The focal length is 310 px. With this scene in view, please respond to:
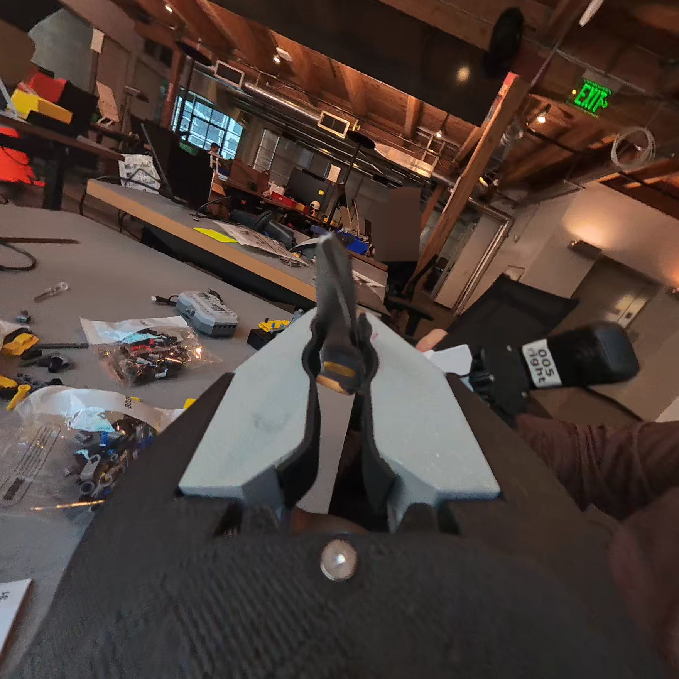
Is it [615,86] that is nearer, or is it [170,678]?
[170,678]

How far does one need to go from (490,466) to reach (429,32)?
4.539 metres

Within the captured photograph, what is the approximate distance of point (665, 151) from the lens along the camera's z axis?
124.07 inches

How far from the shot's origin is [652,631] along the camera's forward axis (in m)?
0.200

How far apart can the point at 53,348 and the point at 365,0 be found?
457.1cm

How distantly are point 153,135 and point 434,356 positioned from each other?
105.3cm

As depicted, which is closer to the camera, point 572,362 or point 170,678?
point 170,678

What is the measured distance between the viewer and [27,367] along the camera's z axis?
28.5 cm

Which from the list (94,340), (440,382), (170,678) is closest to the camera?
(170,678)

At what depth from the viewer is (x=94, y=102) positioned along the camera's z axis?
3.529 meters

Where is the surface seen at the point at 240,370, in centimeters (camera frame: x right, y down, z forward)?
(-3.0, 1.0, 9.5)

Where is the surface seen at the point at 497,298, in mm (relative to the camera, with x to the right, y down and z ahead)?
(685, -176, 1339)

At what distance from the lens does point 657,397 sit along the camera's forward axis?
14.270ft

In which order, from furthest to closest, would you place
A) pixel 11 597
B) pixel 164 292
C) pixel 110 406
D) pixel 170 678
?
pixel 164 292 > pixel 110 406 > pixel 11 597 > pixel 170 678

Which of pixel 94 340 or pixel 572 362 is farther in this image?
pixel 94 340

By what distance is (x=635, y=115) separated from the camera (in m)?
3.096

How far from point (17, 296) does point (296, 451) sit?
484 mm

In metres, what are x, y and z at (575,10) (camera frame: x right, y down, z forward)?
(1.965, -2.729, 2.608)

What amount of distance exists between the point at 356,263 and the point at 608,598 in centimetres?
153.9

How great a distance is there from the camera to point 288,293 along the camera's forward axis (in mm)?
745

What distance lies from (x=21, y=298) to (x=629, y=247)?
6571mm

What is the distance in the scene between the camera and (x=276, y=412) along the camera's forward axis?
81 millimetres

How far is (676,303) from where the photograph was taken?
184.35 inches
